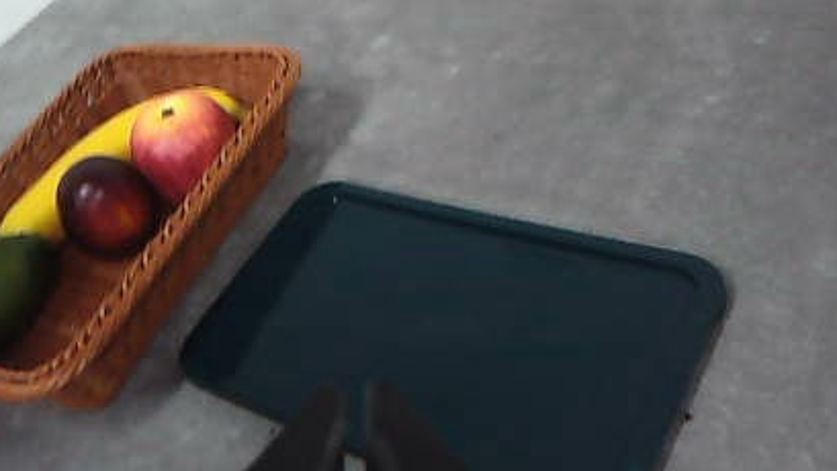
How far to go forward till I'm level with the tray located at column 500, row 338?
0.316 m

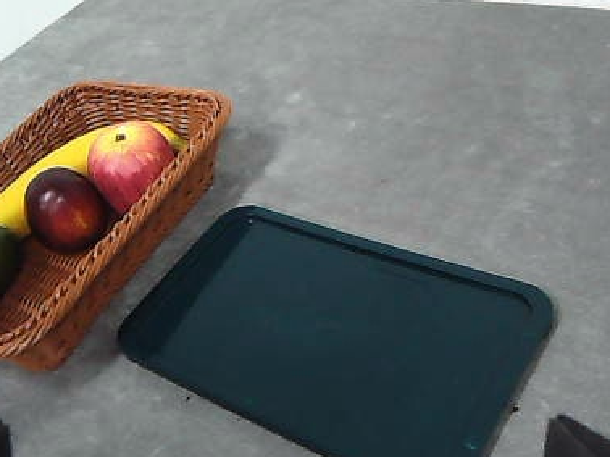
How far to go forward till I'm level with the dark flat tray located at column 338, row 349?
0.323 m

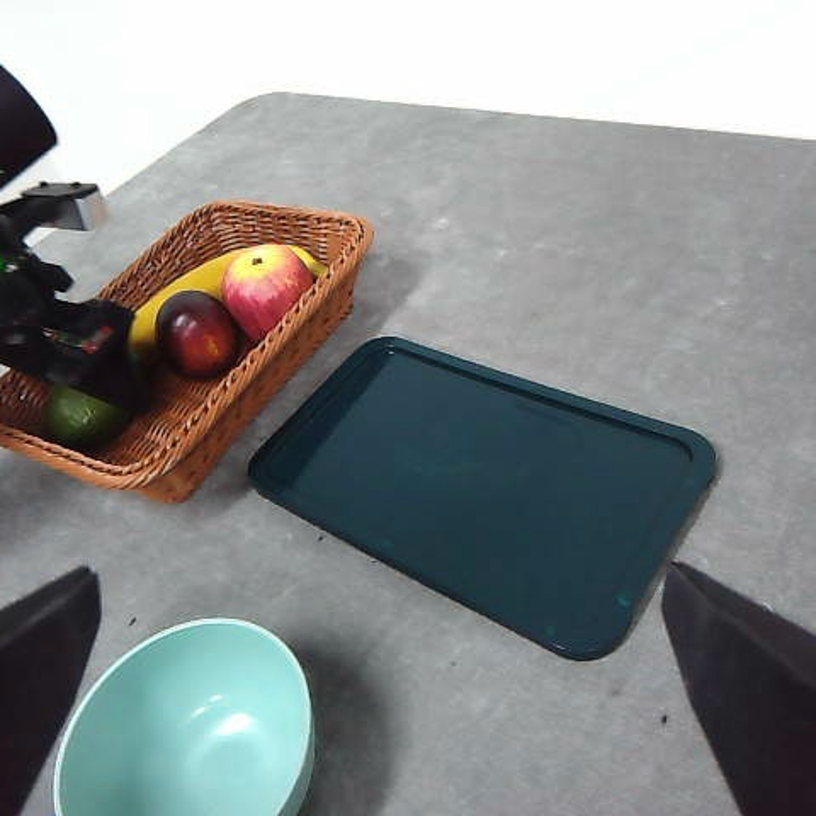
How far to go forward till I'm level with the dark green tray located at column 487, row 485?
0.324 m

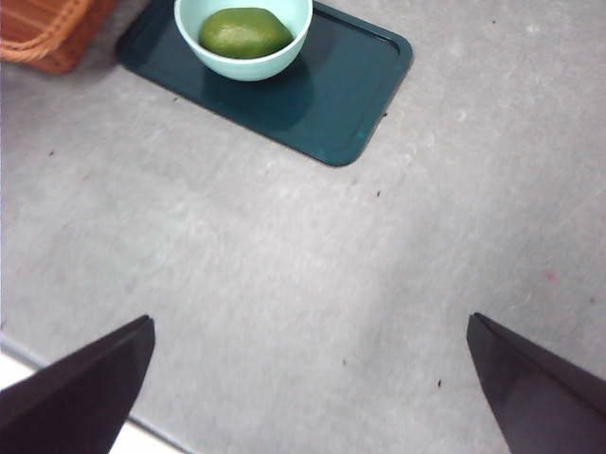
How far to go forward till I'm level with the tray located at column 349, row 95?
0.337 m

